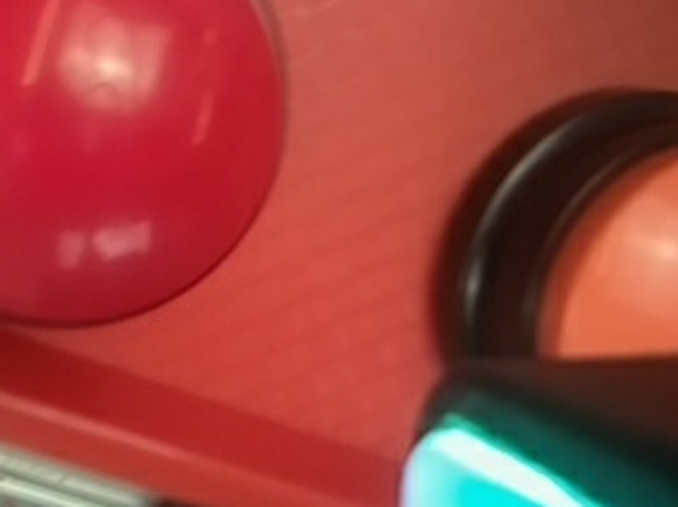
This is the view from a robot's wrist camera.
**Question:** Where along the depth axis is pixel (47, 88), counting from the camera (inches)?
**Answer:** 4.8 in from the camera.

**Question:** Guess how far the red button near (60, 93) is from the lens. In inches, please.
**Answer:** Looks like 4.8 in.

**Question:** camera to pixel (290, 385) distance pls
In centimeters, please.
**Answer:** It's roughly 19.1 cm from the lens.

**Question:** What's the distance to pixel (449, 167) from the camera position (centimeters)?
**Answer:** Close to 19.2 cm.

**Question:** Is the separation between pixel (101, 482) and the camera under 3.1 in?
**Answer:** no

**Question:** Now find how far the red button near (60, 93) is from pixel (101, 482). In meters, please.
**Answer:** They're about 0.086 m apart.

